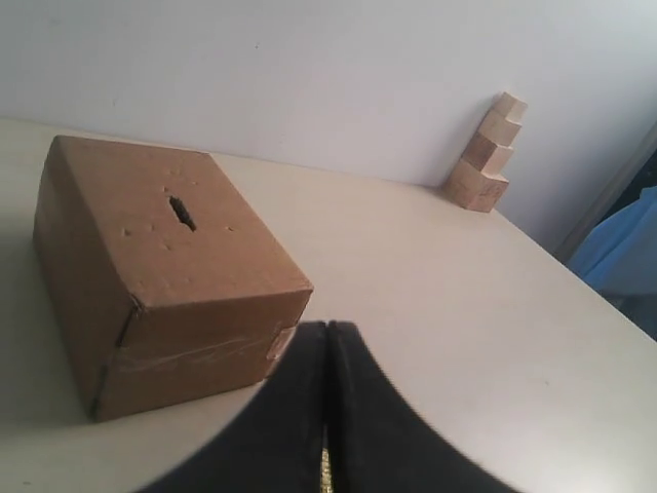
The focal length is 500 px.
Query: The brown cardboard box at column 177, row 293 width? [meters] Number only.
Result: 0.17
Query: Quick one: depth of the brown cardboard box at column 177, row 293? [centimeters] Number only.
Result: 30
